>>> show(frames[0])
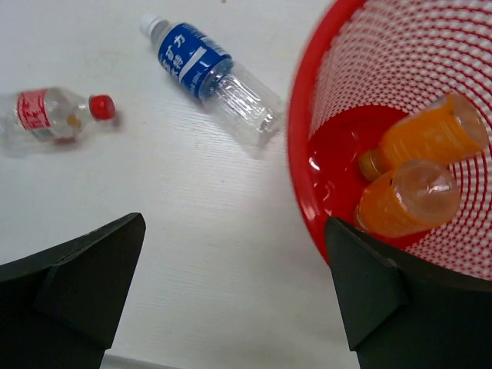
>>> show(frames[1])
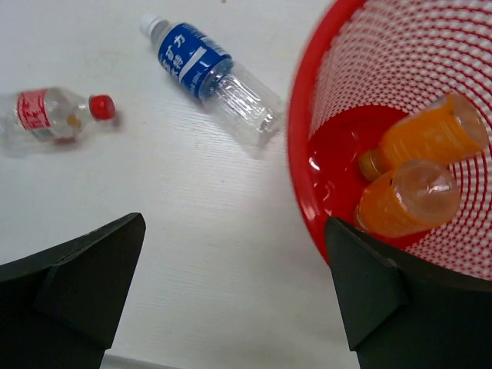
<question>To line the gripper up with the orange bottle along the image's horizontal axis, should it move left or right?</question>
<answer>right</answer>
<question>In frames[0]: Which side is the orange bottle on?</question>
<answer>right</answer>
